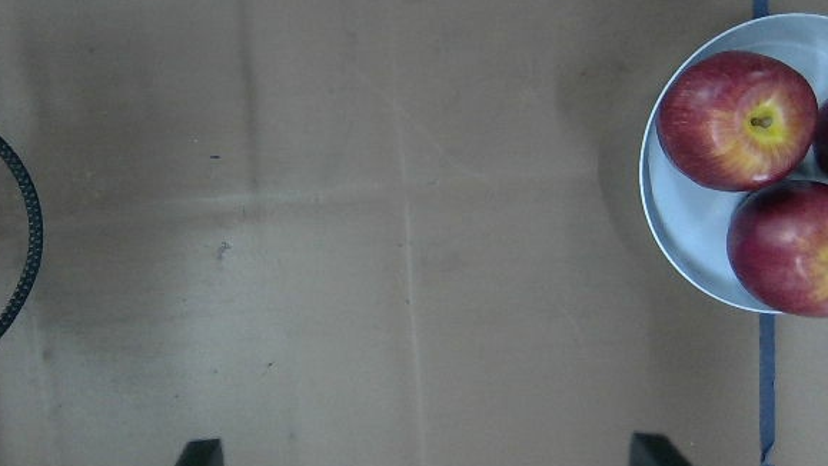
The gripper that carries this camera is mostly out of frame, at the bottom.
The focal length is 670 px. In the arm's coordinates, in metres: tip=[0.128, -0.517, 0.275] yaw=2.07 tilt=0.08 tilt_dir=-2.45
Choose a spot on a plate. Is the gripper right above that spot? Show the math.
Plate: pixel (677, 226)
Spot straight below the gripper: (399, 286)
Offset right in the picture ≈ 0.174 m
Offset up in the picture ≈ 0.035 m
Picture right, in the arm's axes = (cos(yaw), sin(yaw)) = (cos(2.07), sin(2.07)) = (-0.479, 0.878)
Picture up, in the arm's axes = (-sin(yaw), cos(yaw)) = (-0.878, -0.479)
Move = offset right × picture right + offset up × picture up = 0.174 × (-0.479, 0.878) + 0.035 × (-0.878, -0.479) = (-0.114, 0.136) m
New position = tip + move = (0.128, -0.517) + (-0.114, 0.136) = (0.014, -0.381) m
Distance to move = √((-0.114)² + 0.136²) = 0.177 m
Lined up (within 0.02 m)? 0.177 ≥ 0.02, so no
